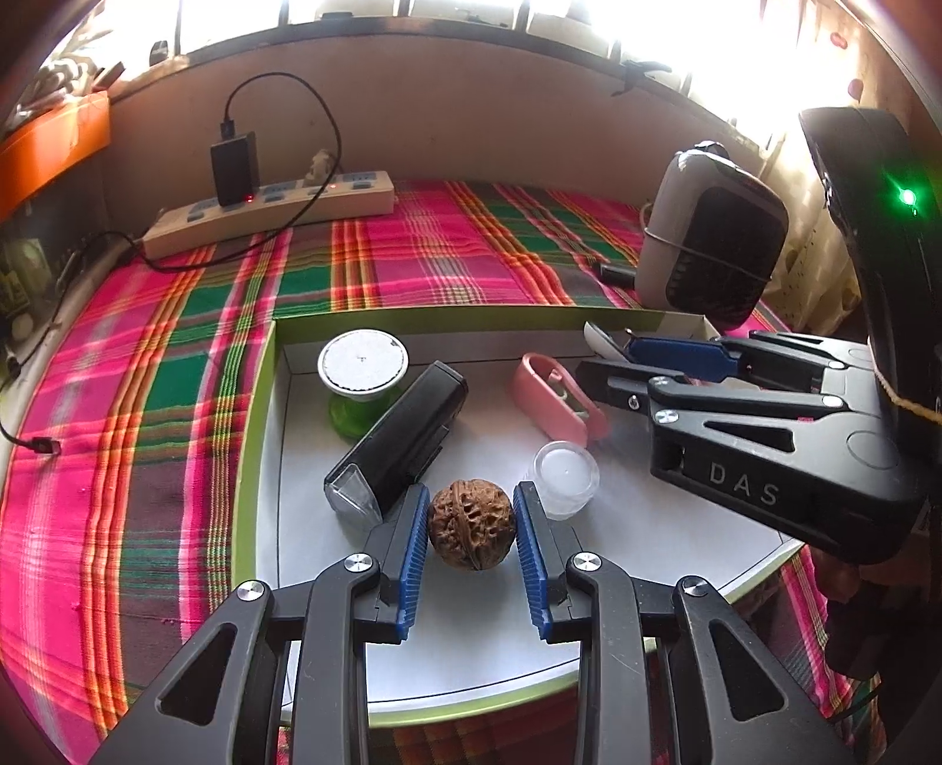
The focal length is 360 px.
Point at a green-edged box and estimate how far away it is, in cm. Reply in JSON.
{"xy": [254, 412], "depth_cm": 10.8}
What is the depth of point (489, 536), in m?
0.103
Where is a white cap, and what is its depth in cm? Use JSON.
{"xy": [362, 368], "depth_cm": 12.6}
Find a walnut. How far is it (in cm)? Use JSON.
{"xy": [471, 522], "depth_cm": 10.3}
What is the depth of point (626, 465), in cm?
15.4
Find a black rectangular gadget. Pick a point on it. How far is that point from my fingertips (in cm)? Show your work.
Where the fingertips would meet: pixel (469, 495), depth ≈ 13.1 cm
Black rectangular gadget: pixel (401, 439), depth ≈ 11.7 cm
Ahead = object depth - fingertip depth = 11.7 - 13.1 = -1.4 cm
Right of the fingertips ≈ -2.2 cm
Down from the fingertips ≈ -2.2 cm
Distance = √(ahead² + right² + down²) = √((-1.4)² + (-2.2)² + (-2.2)²) = 3.4 cm
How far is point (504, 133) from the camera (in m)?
0.361
